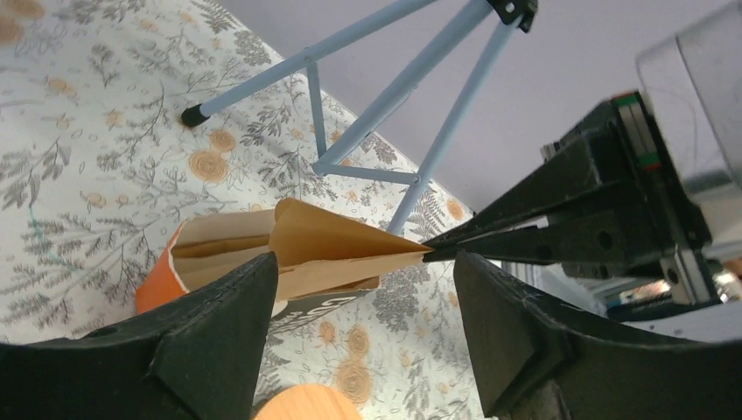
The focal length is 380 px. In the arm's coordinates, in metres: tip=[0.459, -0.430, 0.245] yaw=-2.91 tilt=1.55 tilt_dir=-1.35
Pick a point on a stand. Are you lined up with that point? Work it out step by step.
Stand: at (516, 19)
Spot straight below the gripper: (197, 382)
Gap right in the picture: about 0.086 m
Gap up in the picture: about 0.208 m
Picture right, in the arm's axes = (cos(yaw), sin(yaw)) = (cos(-2.91), sin(-2.91)) = (-0.973, -0.230)
Picture up, in the arm's axes = (-sin(yaw), cos(yaw)) = (0.230, -0.973)
Move = gap right * picture right + gap up * picture up = 0.086 * (-0.973, -0.230) + 0.208 * (0.230, -0.973) = (-0.036, -0.222) m
Target = tip + move = (0.459, -0.430) + (-0.036, -0.222) = (0.423, -0.652) m
Length of the move = sqrt((-0.036)^2 + (-0.222)^2) = 0.225 m
Lined up (within 0.02 m)? 0.225 >= 0.02, so no
